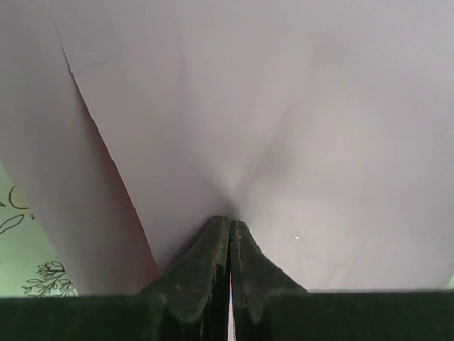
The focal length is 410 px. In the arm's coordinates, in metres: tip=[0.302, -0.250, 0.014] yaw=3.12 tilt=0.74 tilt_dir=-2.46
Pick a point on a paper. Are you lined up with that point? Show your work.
Paper: at (260, 58)
Where the gripper would land if lowered vertically: (228, 226)
Error right in the picture ≈ 0.012 m
Error up in the picture ≈ 0.058 m
Picture right, in the arm's axes = (cos(yaw), sin(yaw)) = (cos(3.12), sin(3.12)) = (-1.000, 0.022)
Picture up, in the arm's axes = (-sin(yaw), cos(yaw)) = (-0.022, -1.000)
Move = error right × picture right + error up × picture up = 0.012 × (-1.000, 0.022) + 0.058 × (-0.022, -1.000) = (-0.013, -0.058) m
New position = tip + move = (0.302, -0.250) + (-0.013, -0.058) = (0.289, -0.308) m
Distance to move = √((-0.013)² + (-0.058)²) = 0.059 m
Lined up (within 0.02 m)? 0.059 ≥ 0.02, so no
